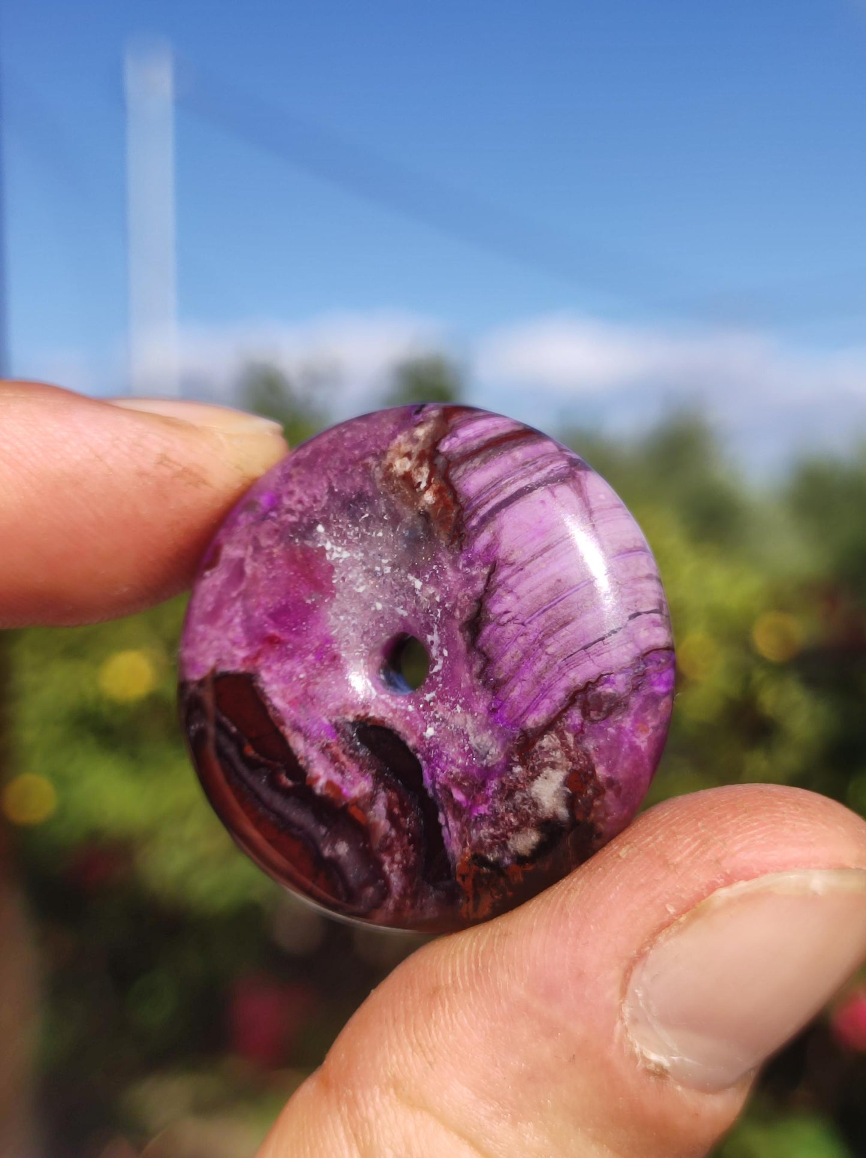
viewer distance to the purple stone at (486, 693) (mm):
82
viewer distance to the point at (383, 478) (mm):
87
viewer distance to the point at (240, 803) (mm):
85
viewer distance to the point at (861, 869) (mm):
80
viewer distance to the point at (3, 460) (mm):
103
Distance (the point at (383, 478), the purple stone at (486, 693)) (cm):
1.6
